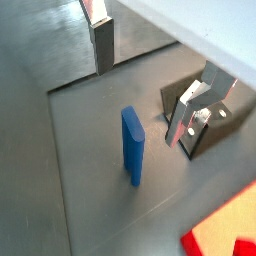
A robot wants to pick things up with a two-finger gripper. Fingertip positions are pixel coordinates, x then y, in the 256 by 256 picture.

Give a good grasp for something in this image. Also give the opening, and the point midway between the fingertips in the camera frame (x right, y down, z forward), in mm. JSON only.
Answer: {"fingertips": [[113, 152], [150, 133]], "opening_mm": 52, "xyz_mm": [10, 13, 201]}

